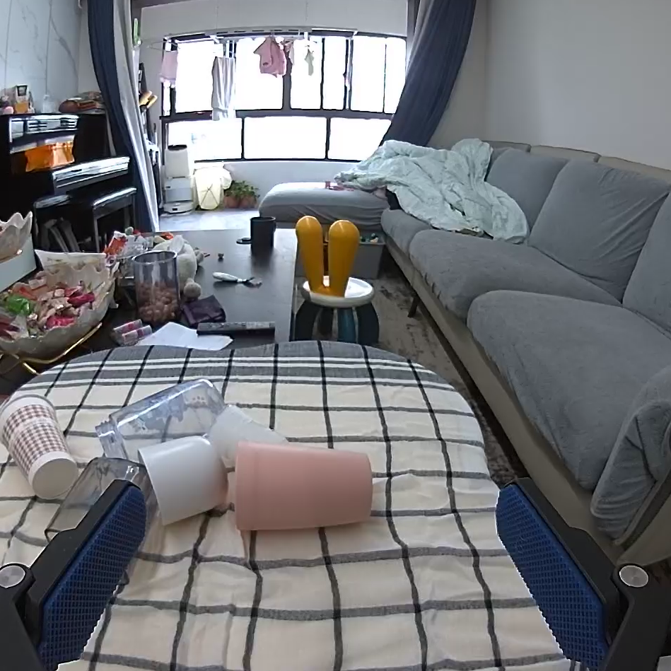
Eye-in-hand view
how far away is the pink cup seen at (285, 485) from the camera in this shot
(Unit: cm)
Around 31.9 centimeters
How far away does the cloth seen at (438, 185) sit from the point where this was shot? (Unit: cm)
Around 227.5 centimeters
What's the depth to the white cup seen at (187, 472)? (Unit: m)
Around 0.329 meters
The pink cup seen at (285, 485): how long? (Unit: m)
Around 0.106 meters
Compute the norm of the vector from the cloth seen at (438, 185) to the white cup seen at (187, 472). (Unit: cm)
Around 235.9 centimeters
